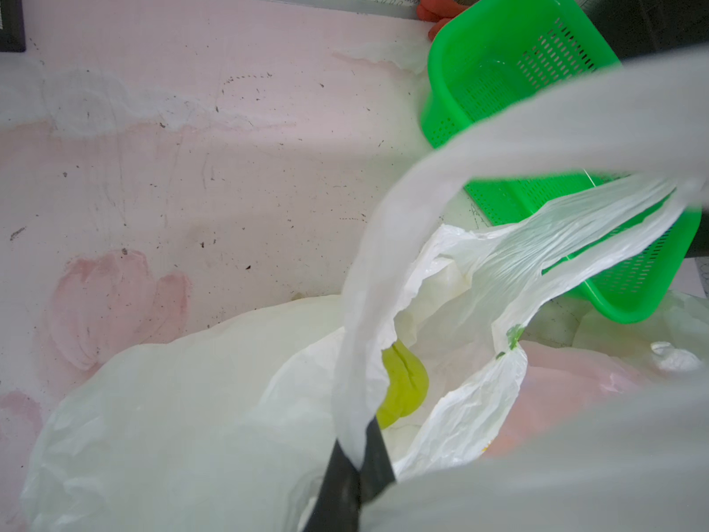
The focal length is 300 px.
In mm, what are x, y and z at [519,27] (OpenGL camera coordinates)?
(226, 306, -399)

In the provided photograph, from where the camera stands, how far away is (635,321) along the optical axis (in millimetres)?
320

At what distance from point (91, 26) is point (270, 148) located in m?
0.21

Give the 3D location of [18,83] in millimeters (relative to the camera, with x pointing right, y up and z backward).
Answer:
(-317, 162, -283)

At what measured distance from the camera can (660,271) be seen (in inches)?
13.85

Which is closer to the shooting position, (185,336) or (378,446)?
(378,446)

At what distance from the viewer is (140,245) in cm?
29.2

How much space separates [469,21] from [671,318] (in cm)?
38.9

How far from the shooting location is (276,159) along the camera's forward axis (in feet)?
1.11

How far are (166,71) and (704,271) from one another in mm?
901

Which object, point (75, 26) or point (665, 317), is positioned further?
point (665, 317)

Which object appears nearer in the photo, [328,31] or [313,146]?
[313,146]

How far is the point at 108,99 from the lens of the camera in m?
0.30

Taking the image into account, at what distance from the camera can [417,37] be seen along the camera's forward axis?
419 millimetres

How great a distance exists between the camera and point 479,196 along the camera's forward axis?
385 mm

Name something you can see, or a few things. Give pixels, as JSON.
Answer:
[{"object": "green pear", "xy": [402, 387]}]

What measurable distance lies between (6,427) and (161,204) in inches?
8.19

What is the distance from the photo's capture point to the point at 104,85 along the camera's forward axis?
0.992 feet
